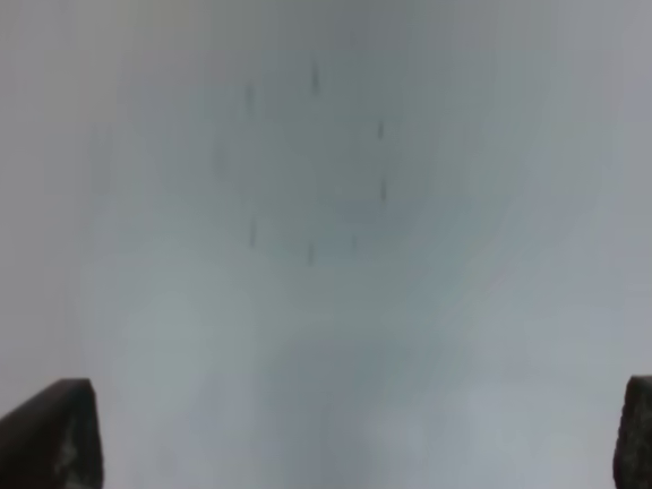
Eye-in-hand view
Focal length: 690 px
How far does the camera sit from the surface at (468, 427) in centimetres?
33 cm
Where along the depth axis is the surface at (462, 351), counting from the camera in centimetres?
33 cm
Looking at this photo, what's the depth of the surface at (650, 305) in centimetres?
32 cm
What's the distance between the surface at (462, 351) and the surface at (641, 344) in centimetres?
8 cm
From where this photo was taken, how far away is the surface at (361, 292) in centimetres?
32 cm
